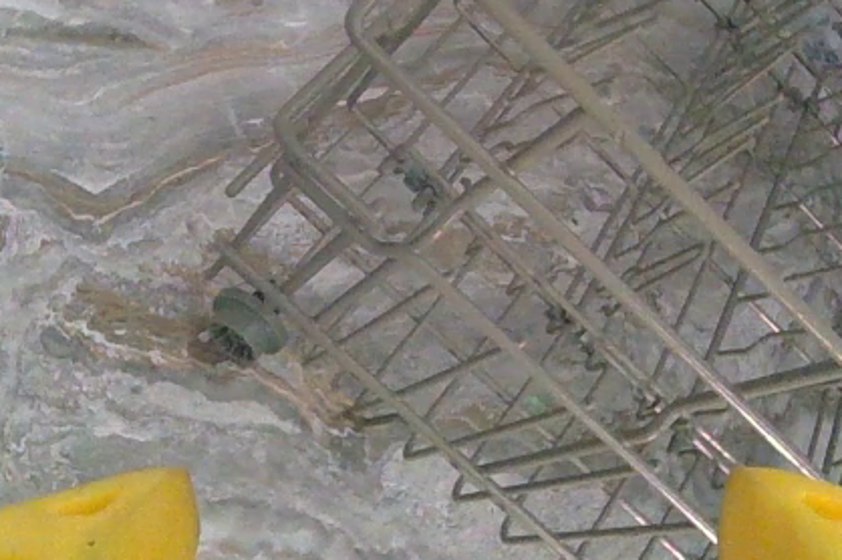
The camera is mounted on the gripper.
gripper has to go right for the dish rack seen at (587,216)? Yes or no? yes
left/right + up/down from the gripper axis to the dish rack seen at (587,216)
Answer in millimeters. right: 83 millimeters, down: 143 millimeters
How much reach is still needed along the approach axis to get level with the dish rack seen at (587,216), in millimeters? about 383 millimeters
